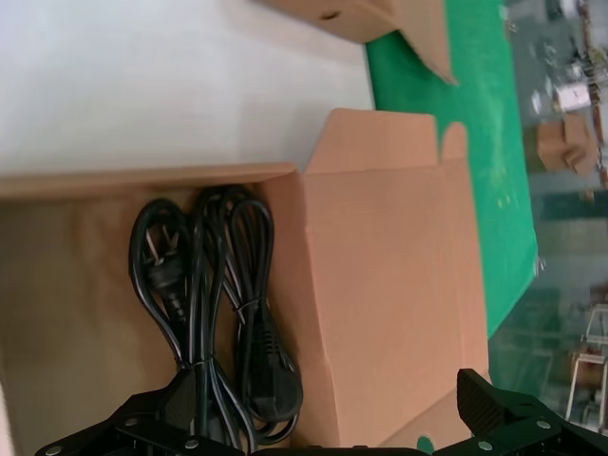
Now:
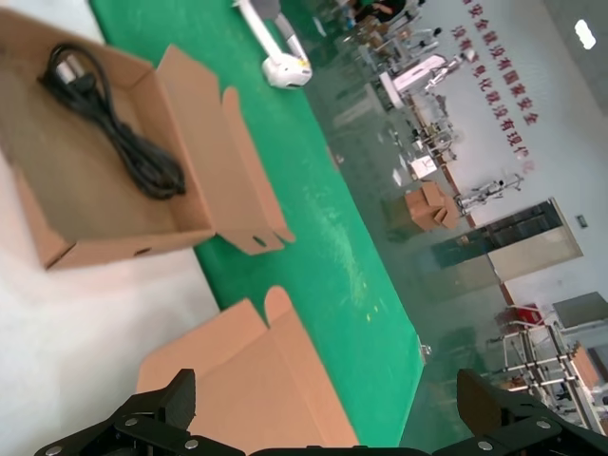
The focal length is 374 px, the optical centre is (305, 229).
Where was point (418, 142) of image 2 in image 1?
[576, 68]
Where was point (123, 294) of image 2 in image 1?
[300, 56]
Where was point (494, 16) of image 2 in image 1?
out of view
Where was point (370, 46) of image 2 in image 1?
out of view
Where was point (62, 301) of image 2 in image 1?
[252, 34]
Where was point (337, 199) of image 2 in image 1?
[500, 69]
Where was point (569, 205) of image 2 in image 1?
out of view
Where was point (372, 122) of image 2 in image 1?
[528, 30]
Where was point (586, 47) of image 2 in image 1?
out of view
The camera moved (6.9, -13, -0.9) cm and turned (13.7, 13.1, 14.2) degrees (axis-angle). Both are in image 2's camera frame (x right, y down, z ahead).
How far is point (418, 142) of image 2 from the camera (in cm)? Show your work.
Same point in image 1: (576, 68)
Lens distortion: small
Without the rotation = (576, 68) rotated by (-13.7, -13.1, -14.2) degrees = (421, 137)
Shift in y = 137 - 142 = -5 px, too small to triangulate
Estimated depth ~ 666.8 cm
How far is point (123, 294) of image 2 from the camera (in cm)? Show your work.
Same point in image 1: (300, 56)
Lens distortion: small
Without the rotation = (300, 56) rotated by (-13.7, -13.1, -14.2) degrees = (186, 167)
Shift in y = 167 - 294 = -127 px
Pixels from centre = 167 - 229 = -62 px
Depth = (focal length * move down - pixels from centre * move ahead) / shift = (374 * (-13) - (-62) * (-0.9)) / (-127) = (-4862 - 55.8) / (-127) = -4917.8 / (-127) = 38.7 cm
